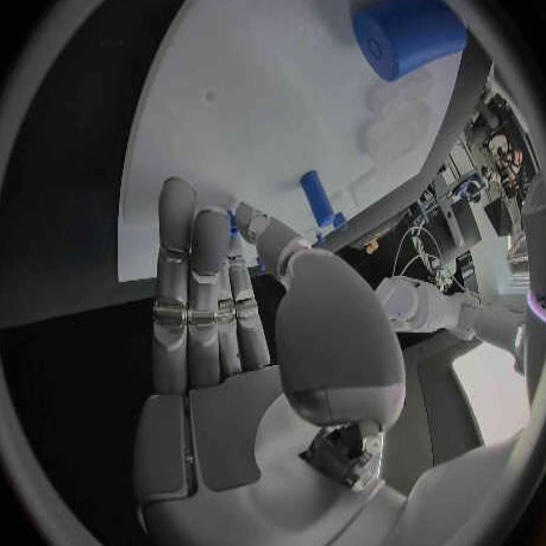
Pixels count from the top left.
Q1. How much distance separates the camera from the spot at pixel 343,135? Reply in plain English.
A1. 10.9 cm or so.

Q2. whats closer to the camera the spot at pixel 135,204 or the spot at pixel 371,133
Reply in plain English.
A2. Pretty sure it's the spot at pixel 135,204.

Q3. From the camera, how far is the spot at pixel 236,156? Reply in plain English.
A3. Maybe 9.2 cm.

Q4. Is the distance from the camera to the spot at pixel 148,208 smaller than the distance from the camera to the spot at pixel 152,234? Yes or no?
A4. Yes.

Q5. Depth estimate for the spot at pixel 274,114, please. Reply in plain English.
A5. Its depth is about 7.6 cm.

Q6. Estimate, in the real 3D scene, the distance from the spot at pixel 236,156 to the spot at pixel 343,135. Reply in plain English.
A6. Looks like 9.1 cm.

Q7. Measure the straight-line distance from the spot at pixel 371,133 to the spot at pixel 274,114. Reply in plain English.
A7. About 10.3 cm apart.

